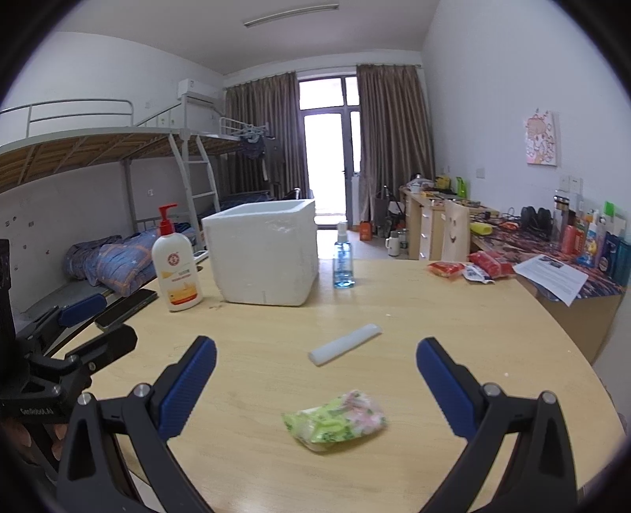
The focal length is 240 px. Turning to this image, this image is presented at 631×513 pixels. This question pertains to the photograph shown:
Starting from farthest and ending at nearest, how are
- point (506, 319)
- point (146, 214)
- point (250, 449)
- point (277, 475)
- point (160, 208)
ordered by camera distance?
1. point (146, 214)
2. point (160, 208)
3. point (506, 319)
4. point (250, 449)
5. point (277, 475)

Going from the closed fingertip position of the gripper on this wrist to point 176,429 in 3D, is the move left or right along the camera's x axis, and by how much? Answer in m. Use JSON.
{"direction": "left", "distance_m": 0.052}

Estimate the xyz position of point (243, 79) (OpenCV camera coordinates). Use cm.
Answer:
(-126.7, -332.8, 314.0)

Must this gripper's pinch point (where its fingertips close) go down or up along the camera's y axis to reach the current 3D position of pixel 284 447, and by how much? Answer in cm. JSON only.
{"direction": "down", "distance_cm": 12.7}

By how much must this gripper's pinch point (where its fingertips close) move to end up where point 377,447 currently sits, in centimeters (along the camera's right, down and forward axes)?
(5.4, 12.5, 4.1)

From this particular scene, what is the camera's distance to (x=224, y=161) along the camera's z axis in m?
3.758

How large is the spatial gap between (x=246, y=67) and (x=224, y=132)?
192.9 centimetres

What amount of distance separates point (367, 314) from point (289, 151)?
3702 mm

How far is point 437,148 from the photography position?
9.140ft

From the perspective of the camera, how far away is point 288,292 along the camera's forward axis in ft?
1.327

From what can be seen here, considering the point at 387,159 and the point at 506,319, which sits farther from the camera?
the point at 387,159

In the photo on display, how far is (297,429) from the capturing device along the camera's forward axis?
169mm

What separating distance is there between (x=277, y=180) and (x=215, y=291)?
3.431 m

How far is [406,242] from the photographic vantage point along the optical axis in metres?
2.687

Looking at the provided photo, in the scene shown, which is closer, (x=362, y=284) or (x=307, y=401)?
(x=307, y=401)

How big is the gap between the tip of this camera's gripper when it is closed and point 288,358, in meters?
0.190

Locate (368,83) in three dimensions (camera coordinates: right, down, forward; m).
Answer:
(0.800, -2.828, 2.824)

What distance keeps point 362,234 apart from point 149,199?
2.856 metres

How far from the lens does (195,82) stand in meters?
2.382

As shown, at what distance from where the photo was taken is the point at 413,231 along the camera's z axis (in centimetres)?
243.8

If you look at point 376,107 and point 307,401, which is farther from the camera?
point 376,107

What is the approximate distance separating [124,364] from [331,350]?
318 mm

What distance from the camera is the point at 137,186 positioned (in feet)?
6.958

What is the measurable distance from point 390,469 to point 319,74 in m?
4.336

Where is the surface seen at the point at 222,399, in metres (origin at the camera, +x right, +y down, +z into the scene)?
(-0.105, 0.148, 0.230)

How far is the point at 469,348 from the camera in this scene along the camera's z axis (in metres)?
0.272

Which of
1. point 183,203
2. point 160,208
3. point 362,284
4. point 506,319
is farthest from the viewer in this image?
point 183,203
